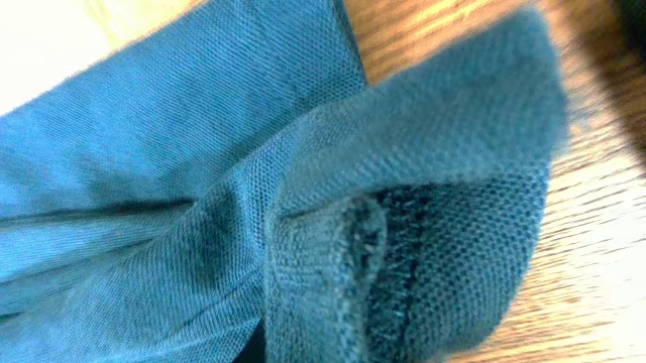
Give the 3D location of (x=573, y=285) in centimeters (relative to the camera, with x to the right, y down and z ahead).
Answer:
(6.9, 2.8, 8.7)

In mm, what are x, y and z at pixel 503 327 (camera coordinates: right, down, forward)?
(53, 42, 94)

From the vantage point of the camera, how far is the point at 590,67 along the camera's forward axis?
78 millimetres

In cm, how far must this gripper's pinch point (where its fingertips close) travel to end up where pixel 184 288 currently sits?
4.0

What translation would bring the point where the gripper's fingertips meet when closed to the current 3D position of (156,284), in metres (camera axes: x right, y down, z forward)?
(-0.048, -0.004, 0.002)

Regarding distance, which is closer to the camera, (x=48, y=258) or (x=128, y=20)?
(x=128, y=20)

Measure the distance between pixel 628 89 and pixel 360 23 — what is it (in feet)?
0.22

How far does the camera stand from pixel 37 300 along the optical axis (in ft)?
0.44

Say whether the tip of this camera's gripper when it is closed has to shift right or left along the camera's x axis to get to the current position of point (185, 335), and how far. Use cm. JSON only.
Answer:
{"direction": "left", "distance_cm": 4.1}

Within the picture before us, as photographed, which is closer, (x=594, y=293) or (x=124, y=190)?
(x=594, y=293)

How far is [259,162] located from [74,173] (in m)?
0.08

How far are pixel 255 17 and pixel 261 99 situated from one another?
0.069 feet

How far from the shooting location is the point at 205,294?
96 millimetres

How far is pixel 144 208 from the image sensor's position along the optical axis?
113 mm

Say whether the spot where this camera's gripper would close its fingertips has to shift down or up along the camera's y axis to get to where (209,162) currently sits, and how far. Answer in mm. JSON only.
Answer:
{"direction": "up", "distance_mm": 40}

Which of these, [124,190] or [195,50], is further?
[124,190]

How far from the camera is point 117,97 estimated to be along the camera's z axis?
4.08 inches

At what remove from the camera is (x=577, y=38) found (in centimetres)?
7.7

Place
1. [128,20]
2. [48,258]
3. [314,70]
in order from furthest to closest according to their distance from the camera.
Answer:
[48,258]
[128,20]
[314,70]

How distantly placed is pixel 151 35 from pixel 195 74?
0.73 inches

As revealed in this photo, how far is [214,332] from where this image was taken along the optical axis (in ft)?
0.33

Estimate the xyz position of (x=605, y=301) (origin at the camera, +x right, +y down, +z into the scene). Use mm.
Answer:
(76, 32, 86)

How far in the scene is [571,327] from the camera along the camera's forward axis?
90 mm

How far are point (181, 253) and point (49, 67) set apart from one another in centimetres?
8.7

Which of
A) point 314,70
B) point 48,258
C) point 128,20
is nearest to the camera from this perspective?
point 314,70

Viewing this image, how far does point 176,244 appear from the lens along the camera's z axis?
9.4 centimetres
